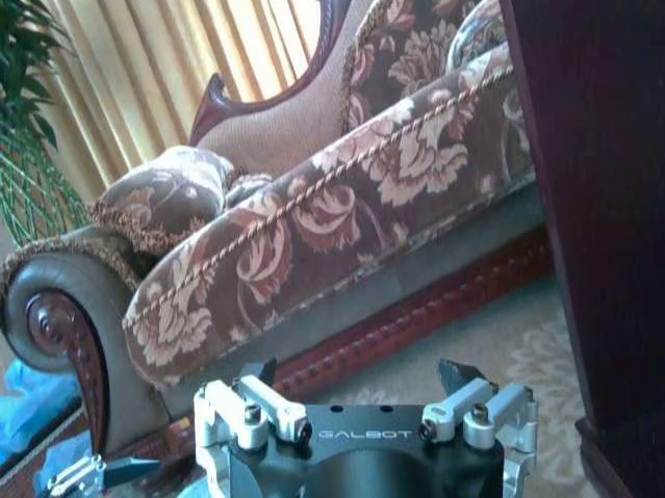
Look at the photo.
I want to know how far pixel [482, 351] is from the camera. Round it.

81 cm or so.

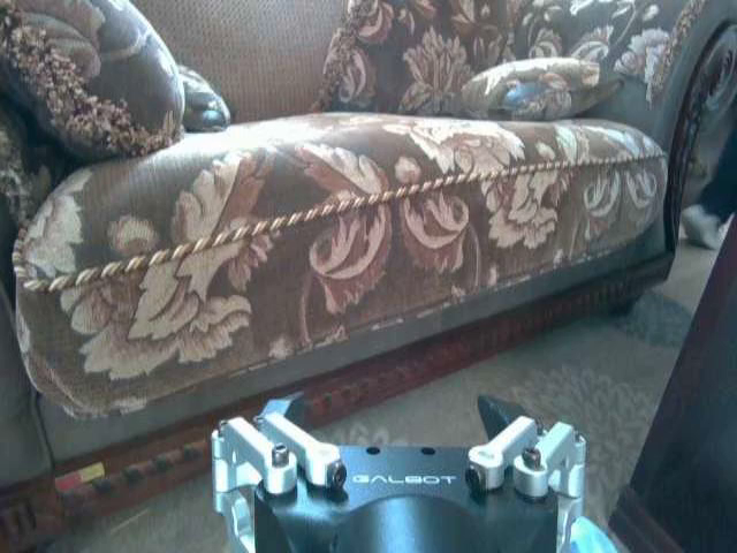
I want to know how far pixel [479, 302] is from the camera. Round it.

84 cm or so.

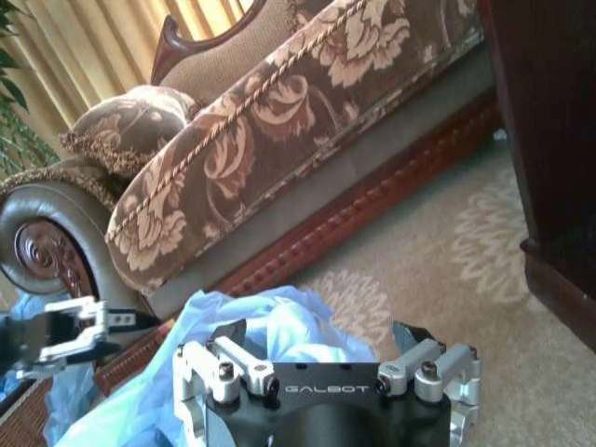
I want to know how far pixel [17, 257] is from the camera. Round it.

82 cm or so.

